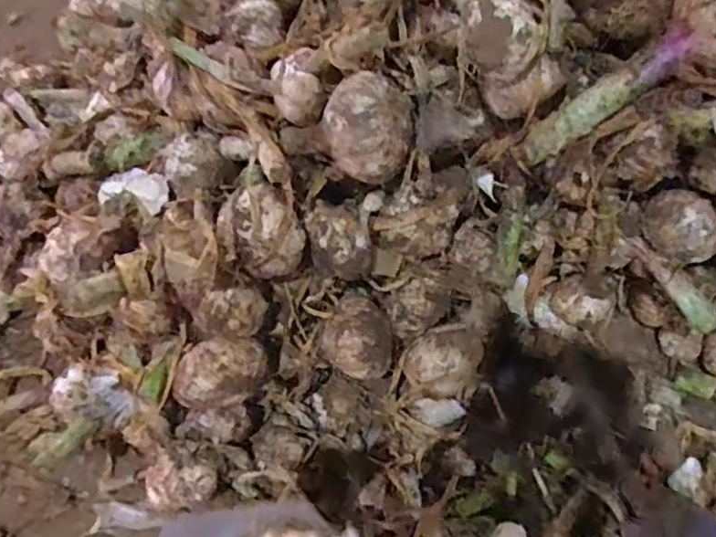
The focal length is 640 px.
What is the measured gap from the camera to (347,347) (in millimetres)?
413

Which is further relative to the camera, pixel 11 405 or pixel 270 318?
pixel 11 405

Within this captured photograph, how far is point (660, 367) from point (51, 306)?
46.0cm

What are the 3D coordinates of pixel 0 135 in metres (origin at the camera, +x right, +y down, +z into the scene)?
(-0.285, -0.106, 0.527)

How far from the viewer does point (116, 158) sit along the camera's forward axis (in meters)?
0.454

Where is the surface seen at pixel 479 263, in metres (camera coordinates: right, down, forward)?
(0.086, -0.004, 0.449)

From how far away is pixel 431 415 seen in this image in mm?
463

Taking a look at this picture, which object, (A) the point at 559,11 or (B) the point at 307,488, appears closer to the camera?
(A) the point at 559,11

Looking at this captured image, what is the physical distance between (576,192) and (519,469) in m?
0.206

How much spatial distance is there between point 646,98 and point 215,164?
0.847ft

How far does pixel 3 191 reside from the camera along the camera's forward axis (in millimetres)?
495

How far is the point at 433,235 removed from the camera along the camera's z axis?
41.6cm

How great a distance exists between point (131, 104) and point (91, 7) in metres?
0.143

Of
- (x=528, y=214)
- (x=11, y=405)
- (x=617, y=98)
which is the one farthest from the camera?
(x=11, y=405)

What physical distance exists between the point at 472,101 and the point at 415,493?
10.61 inches

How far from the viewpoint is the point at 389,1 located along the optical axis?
0.386 metres

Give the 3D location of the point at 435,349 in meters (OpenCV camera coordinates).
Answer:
(0.056, 0.059, 0.461)

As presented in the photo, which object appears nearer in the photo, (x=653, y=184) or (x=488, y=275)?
(x=653, y=184)

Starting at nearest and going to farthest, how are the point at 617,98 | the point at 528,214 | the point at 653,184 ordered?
the point at 617,98 < the point at 653,184 < the point at 528,214

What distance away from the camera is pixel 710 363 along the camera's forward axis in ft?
1.549

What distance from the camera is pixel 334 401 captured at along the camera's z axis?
19.04 inches

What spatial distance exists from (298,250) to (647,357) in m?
0.300

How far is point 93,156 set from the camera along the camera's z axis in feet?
1.480
